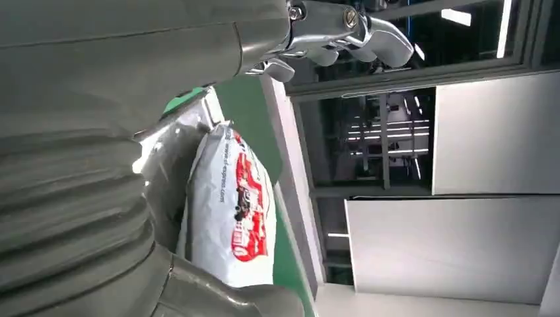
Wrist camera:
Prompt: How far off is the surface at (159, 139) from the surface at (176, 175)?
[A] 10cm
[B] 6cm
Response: [B] 6cm

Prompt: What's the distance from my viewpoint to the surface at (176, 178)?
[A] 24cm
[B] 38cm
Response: [B] 38cm

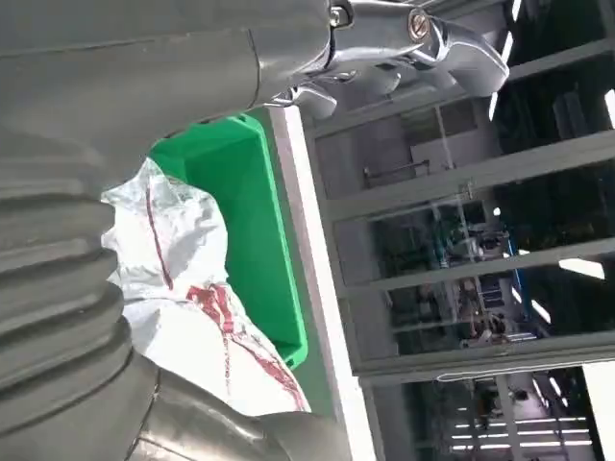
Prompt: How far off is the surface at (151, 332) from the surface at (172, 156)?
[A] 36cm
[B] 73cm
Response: [A] 36cm

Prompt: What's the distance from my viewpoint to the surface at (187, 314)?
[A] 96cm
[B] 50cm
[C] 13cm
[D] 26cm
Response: [D] 26cm

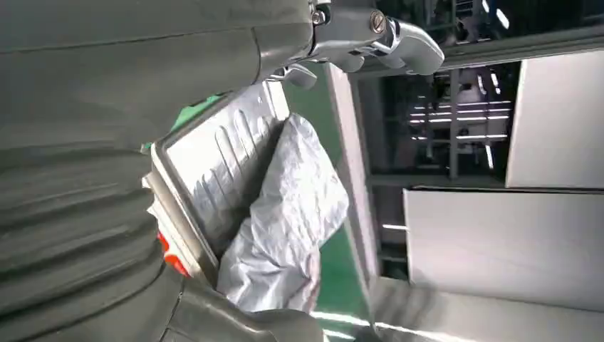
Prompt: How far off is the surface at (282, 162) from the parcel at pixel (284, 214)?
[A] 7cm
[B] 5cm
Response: [A] 7cm

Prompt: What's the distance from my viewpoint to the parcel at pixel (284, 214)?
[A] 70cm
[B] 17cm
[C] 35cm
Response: [C] 35cm

